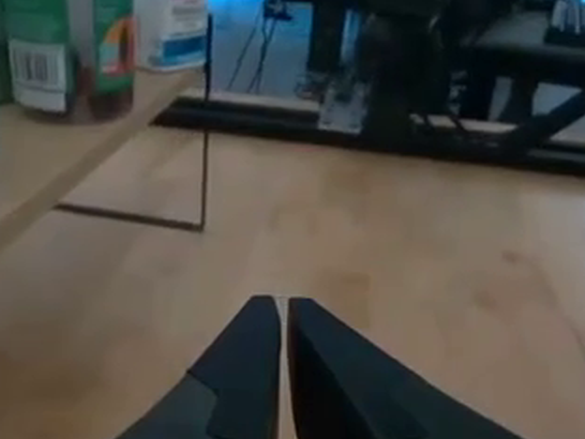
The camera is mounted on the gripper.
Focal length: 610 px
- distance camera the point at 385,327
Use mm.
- 425 millimeters
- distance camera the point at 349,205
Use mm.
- 596 millimeters
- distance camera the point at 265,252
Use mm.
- 496 millimeters
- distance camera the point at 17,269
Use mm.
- 435 millimeters
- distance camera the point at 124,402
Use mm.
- 331 millimeters
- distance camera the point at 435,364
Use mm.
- 394 millimeters
